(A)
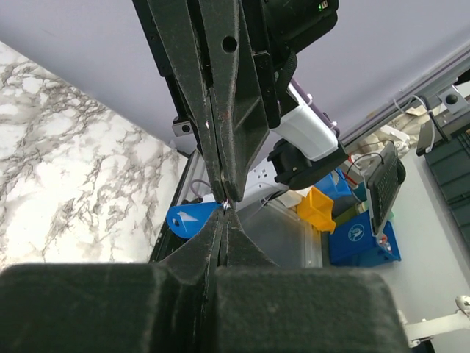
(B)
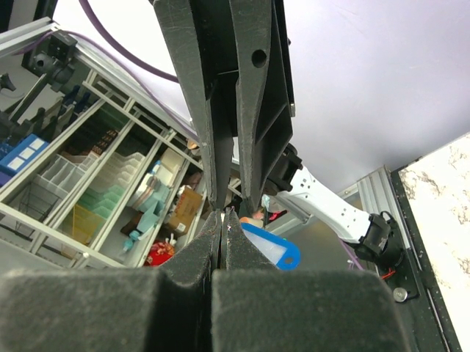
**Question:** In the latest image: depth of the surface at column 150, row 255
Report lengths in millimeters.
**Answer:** 2083

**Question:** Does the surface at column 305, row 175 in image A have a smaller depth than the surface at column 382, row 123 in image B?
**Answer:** Yes

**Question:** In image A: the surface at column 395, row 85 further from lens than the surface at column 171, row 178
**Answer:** No

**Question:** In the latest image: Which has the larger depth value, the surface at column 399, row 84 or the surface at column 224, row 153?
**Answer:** surface at column 399, row 84

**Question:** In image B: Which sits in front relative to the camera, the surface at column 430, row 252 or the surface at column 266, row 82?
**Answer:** surface at column 266, row 82

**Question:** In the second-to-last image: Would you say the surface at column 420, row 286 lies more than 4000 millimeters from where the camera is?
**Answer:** No

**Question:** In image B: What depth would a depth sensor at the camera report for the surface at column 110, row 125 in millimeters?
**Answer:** 2584

